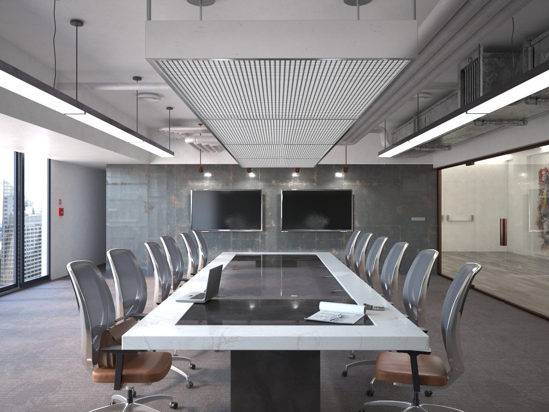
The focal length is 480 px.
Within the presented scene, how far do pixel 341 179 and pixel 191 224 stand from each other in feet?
11.7

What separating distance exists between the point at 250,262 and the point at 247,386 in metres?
3.60

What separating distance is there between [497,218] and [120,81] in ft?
20.9

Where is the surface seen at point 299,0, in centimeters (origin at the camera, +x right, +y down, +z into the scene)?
(22, -179, 416)

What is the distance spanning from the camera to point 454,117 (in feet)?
16.1

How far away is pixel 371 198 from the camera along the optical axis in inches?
429

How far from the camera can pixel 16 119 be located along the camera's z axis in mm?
5407

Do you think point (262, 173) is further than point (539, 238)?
Yes

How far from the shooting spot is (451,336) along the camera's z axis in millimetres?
3007

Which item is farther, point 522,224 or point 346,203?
point 346,203

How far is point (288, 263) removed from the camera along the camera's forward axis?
6.75m

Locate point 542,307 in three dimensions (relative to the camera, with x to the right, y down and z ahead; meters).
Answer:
(3.74, 1.41, 6.62)

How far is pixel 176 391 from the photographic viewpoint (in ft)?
13.1

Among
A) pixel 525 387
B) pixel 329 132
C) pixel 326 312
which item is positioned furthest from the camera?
pixel 329 132

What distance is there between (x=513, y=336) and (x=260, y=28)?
5.04 metres

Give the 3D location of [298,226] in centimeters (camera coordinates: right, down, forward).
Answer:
(55, 47, 1077)

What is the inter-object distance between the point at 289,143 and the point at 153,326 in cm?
309

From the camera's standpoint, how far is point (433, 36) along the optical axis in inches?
142

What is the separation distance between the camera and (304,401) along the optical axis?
331 cm

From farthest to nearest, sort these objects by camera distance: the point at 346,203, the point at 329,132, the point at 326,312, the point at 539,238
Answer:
the point at 346,203 → the point at 539,238 → the point at 329,132 → the point at 326,312

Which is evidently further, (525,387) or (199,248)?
(199,248)

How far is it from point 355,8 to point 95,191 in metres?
9.96

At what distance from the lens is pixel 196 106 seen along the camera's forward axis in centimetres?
362
